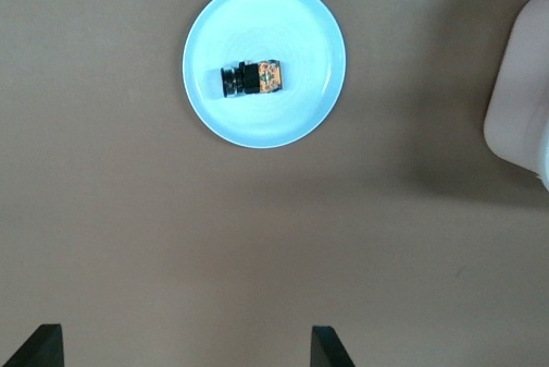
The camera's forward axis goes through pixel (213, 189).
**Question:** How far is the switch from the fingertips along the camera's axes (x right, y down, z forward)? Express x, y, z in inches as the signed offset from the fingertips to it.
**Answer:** 2.1, -7.2, 12.2

